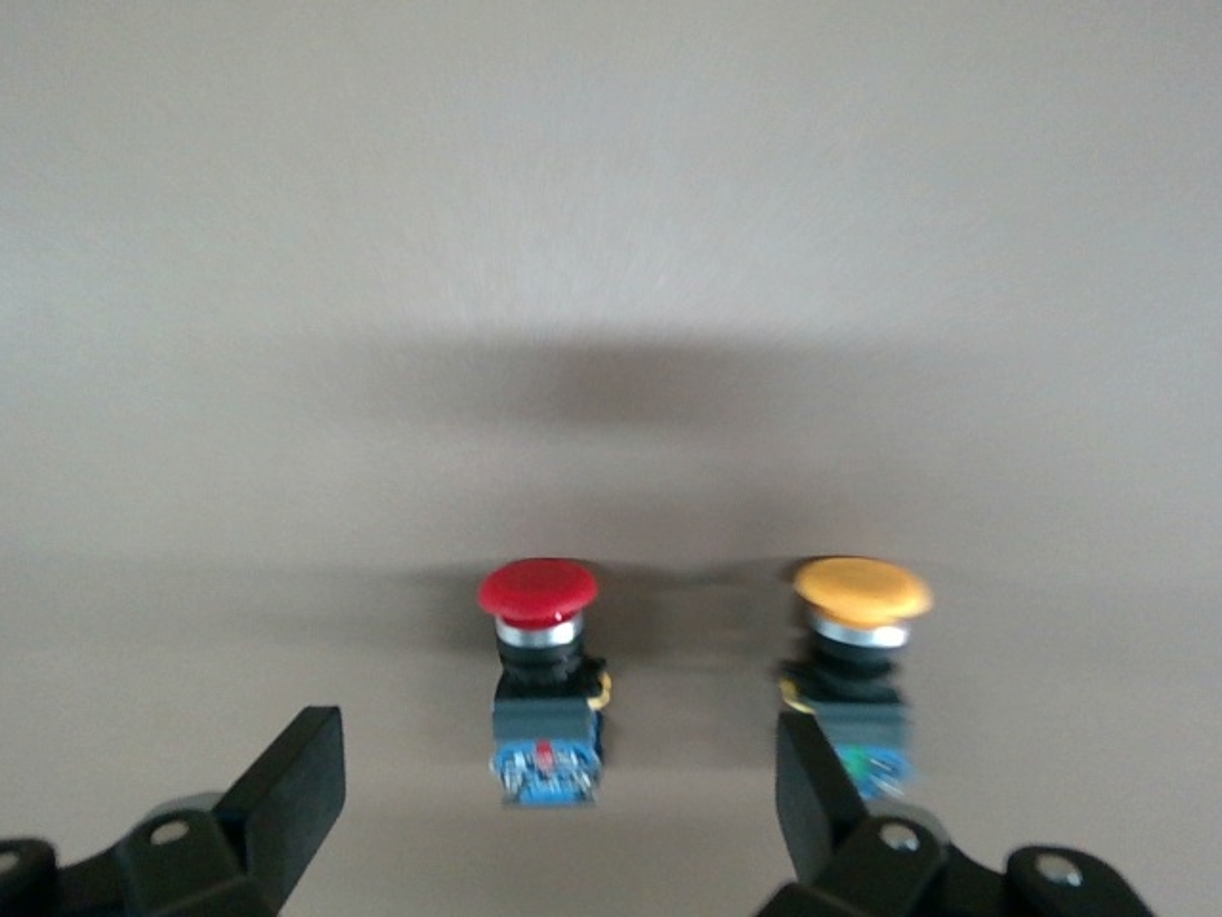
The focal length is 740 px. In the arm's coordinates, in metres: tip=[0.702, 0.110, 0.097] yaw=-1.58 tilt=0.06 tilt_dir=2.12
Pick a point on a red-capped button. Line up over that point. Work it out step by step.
Red-capped button: pixel (537, 591)
Spot straight below the gripper: (593, 603)
Error right in the image ≈ -0.019 m
Error up in the image ≈ 0.005 m
Image right, in the arm's axes = (cos(yaw), sin(yaw)) = (cos(-1.58), sin(-1.58)) = (-0.009, -1.000)
Image up, in the arm's axes = (-sin(yaw), cos(yaw)) = (1.000, -0.009)
Move = error right * image right + error up * image up = -0.019 * (-0.009, -1.000) + 0.005 * (1.000, -0.009) = (0.005, 0.019) m
New position = tip + move = (0.702, 0.110) + (0.005, 0.019) = (0.707, 0.129) m
Length of the move = sqrt(0.005^2 + 0.019^2) = 0.01965 m
Lined up before moving (within 0.02 m)? 0.01965 < 0.02, so yes
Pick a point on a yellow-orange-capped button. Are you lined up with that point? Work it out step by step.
Yellow-orange-capped button: pixel (863, 595)
Spot straight below the gripper: (593, 603)
Error right in the image ≈ 0.087 m
Error up in the image ≈ 0.005 m
Image right, in the arm's axes = (cos(yaw), sin(yaw)) = (cos(-1.58), sin(-1.58)) = (-0.009, -1.000)
Image up, in the arm's axes = (-sin(yaw), cos(yaw)) = (1.000, -0.009)
Move = error right * image right + error up * image up = 0.087 * (-0.009, -1.000) + 0.005 * (1.000, -0.009) = (0.004, -0.087) m
New position = tip + move = (0.702, 0.110) + (0.004, -0.087) = (0.706, 0.023) m
Length of the move = sqrt(0.004^2 + (-0.087)^2) = 0.087 m
Lined up (within 0.02 m)? 0.087 >= 0.02, so no
